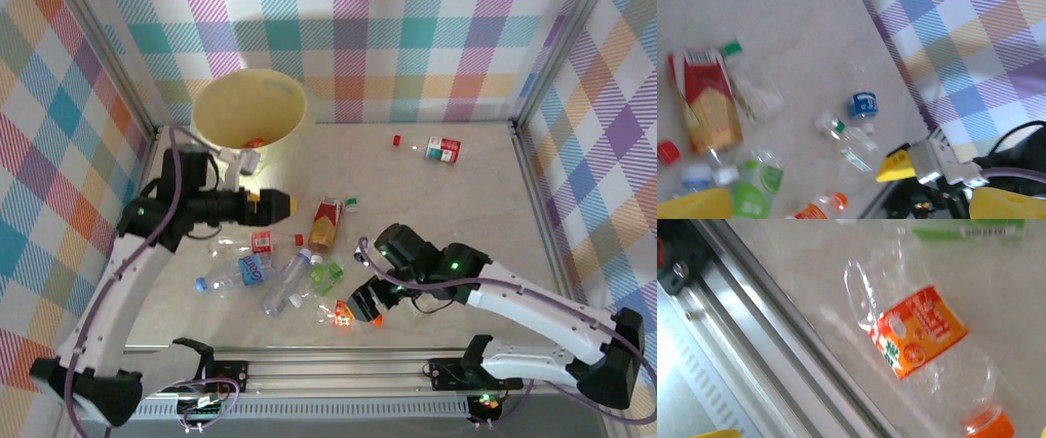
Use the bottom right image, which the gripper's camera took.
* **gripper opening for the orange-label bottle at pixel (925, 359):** 5.3 centimetres
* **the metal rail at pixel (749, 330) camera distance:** 31.2 centimetres
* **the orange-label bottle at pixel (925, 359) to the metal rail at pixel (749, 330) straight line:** 19.4 centimetres
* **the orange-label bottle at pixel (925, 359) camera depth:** 19.7 centimetres
